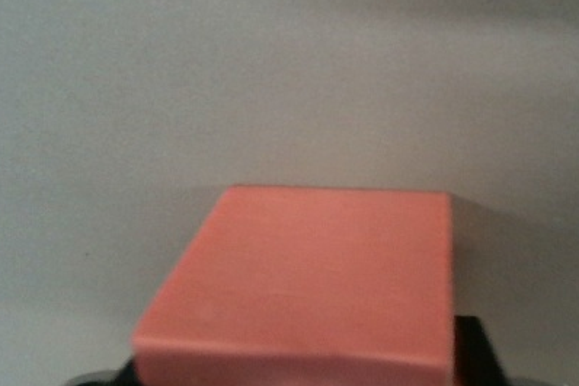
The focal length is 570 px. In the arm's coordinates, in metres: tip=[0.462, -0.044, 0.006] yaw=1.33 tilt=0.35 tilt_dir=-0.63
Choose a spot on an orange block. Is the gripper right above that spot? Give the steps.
Orange block: at (293, 338)
Going straight down, the gripper lands at: (328, 329)
Offset right in the picture ~ 0.005 m, ignoring height (the point only appears left of the landing spot because of the viewpoint)
Offset up in the picture ~ 0.046 m
Picture right, in the arm's axes = (cos(yaw), sin(yaw)) = (cos(1.33), sin(1.33)) = (0.238, 0.971)
Picture up, in the arm's axes = (-sin(yaw), cos(yaw)) = (-0.971, 0.238)
Move = offset right * picture right + offset up * picture up = 0.005 * (0.238, 0.971) + 0.046 * (-0.971, 0.238) = (-0.043, 0.016) m
New position = tip + move = (0.462, -0.044) + (-0.043, 0.016) = (0.419, -0.028) m
Length of the move = sqrt((-0.043)**2 + 0.016**2) = 0.046 m
Lined up (within 0.02 m)? 0.046 >= 0.02, so no
